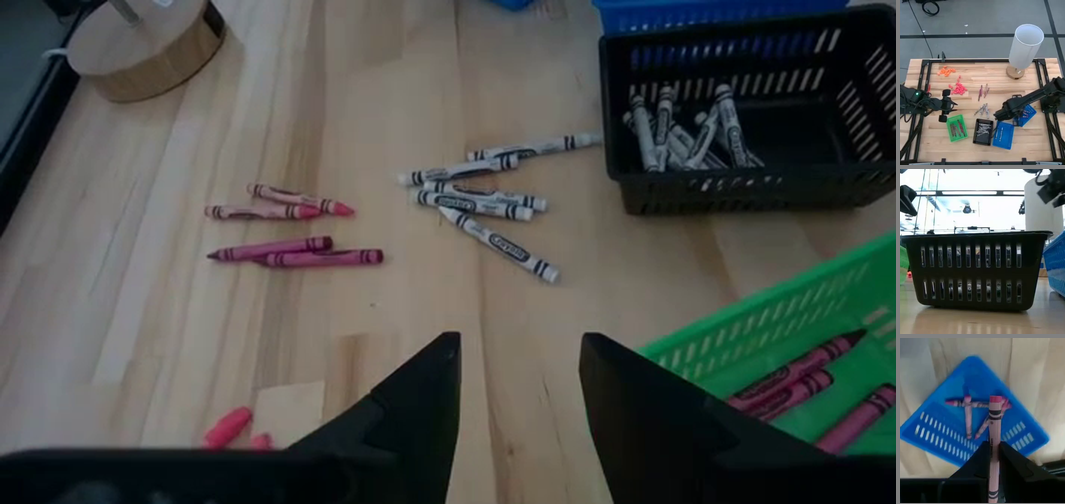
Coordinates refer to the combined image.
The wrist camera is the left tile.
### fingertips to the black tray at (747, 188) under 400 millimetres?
Yes.

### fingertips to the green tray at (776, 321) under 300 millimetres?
Yes.

